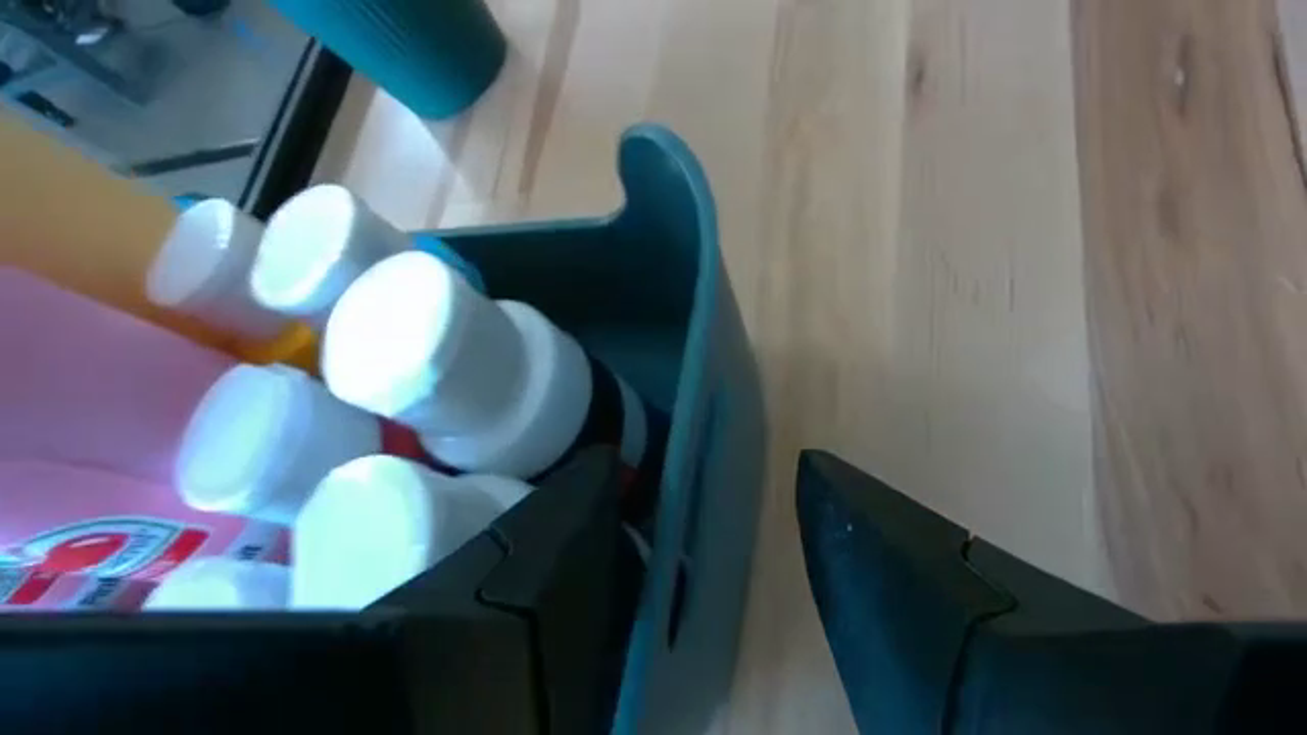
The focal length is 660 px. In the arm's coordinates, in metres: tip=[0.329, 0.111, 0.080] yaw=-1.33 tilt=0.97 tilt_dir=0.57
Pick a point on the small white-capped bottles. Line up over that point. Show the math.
Small white-capped bottles: at (419, 350)
Spot straight below the gripper: (718, 488)
Error right in the image ~ -0.034 m
Error up in the image ~ 0.014 m
Image right, in the arm's axes = (cos(yaw), sin(yaw)) = (cos(-1.33), sin(-1.33)) = (0.238, -0.971)
Image up, in the arm's axes = (-sin(yaw), cos(yaw)) = (0.971, 0.238)
Move = error right * image right + error up * image up = -0.034 * (0.238, -0.971) + 0.014 * (0.971, 0.238) = (0.006, 0.036) m
Goal = tip + move = (0.329, 0.111) + (0.006, 0.036) = (0.335, 0.147) m
Length of the move = sqrt(0.006**2 + 0.036**2) = 0.036 m
Lined up before the move (within 0.02 m)? 0.036 >= 0.02, so no
